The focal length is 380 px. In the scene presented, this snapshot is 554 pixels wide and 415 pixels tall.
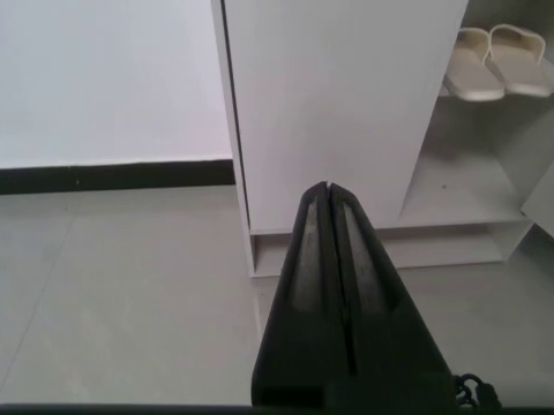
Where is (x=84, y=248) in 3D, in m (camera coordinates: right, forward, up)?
(-0.320, 0.642, -0.069)

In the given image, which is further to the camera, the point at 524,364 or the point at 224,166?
the point at 224,166

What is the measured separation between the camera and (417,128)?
0.404m

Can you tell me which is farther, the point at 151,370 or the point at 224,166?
the point at 224,166

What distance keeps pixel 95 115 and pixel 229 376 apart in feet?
1.492

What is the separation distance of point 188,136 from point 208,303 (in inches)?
11.20

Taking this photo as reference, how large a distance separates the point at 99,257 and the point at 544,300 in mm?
717

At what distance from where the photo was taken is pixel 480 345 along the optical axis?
0.521 m

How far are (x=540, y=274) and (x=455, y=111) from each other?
31.4 centimetres

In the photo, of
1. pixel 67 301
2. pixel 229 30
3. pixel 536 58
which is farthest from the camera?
pixel 67 301

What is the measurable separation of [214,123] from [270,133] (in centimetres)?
27.5

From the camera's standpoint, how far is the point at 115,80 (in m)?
0.583

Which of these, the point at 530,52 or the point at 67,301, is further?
the point at 67,301

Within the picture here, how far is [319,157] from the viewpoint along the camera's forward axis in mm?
423

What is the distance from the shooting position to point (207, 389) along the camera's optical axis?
495mm

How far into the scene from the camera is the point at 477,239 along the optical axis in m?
0.622

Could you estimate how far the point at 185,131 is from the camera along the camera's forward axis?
2.136ft

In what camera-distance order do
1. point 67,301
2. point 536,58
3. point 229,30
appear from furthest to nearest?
point 67,301 → point 536,58 → point 229,30

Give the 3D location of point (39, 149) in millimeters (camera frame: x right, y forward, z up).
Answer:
(-404, 661, 99)

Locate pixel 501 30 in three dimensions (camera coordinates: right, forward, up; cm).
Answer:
(30.9, 50.1, 24.4)

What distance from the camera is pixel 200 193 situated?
71.3 centimetres

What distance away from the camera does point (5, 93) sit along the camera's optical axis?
592 mm

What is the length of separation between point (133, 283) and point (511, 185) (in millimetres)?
604
